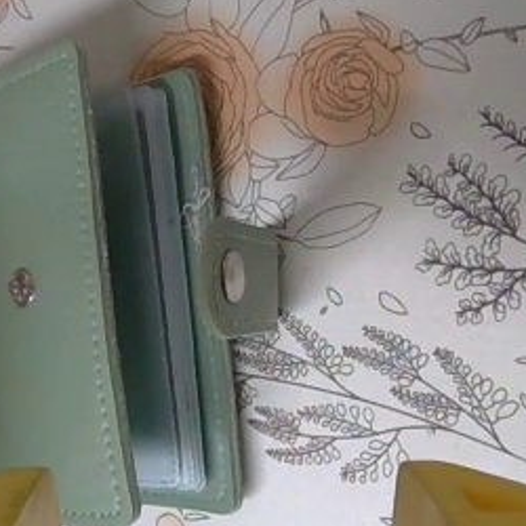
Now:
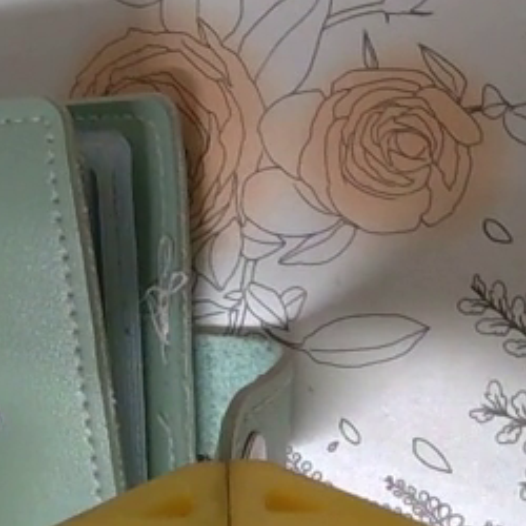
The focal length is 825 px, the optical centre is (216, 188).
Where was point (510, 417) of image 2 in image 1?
[443, 264]
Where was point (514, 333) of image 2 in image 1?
[439, 201]
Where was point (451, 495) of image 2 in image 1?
[409, 331]
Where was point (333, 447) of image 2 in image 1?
[324, 310]
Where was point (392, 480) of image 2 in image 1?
[367, 328]
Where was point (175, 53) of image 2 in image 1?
[197, 45]
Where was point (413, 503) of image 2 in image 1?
[383, 343]
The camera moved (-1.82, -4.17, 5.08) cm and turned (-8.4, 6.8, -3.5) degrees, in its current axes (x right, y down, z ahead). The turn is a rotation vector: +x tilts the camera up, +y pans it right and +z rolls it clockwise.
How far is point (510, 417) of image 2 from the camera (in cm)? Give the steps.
Same point in image 1: (443, 264)
Lens distortion: small
Without the rotation = (443, 264) rotated by (8.4, -6.8, 3.5) degrees = (339, 153)
Parallax in y = 153 - 417 = -264 px
Pixels from centre = 153 - 188 = -35 px
Depth = (focal length × move down - pixels from centre × move ahead) / parallax = (825 × (-4.17) - (-35) × 5.08) / (-264) = (-3440.25 - (-177.8)) / (-264) = -3262.45 / (-264) = 12.4 cm
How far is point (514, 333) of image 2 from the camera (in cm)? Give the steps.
Same point in image 1: (439, 201)
Lens distortion: small
Without the rotation = (439, 201) rotated by (8.4, -6.8, 3.5) degrees = (340, 91)
Parallax in y = 91 - 333 = -242 px
Pixels from centre = 91 - 188 = -97 px
Depth = (focal length × move down - pixels from centre × move ahead) / parallax = (825 × (-4.17) - (-97) × 5.08) / (-242) = (-3440.25 - (-492.76)) / (-242) = -2947.49 / (-242) = 12.2 cm
